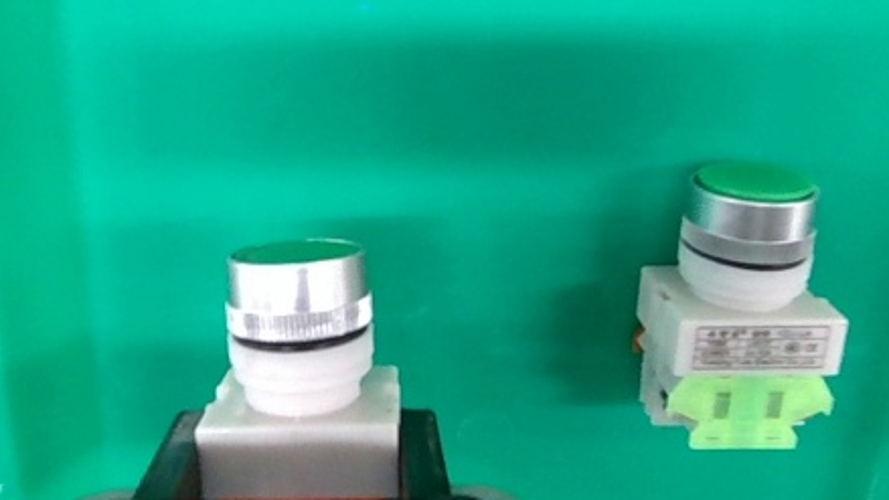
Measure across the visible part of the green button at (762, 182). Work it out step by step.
True span ≈ 2.4 cm
Endpoints: (697, 182), (811, 182)
Span in the image = 811 - 697 = 114 px
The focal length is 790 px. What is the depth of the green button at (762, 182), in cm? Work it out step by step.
Depth = focal length * true span / span in the image = 790 * 2.4 / 114 = 16.6 cm
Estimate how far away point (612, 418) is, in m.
0.21
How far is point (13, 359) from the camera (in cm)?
18.0
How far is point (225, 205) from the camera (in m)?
0.19
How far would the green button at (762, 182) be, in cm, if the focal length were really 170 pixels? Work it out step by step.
Depth = focal length * true span / span in the image = 170 * 2.4 / 114 = 3.6 cm
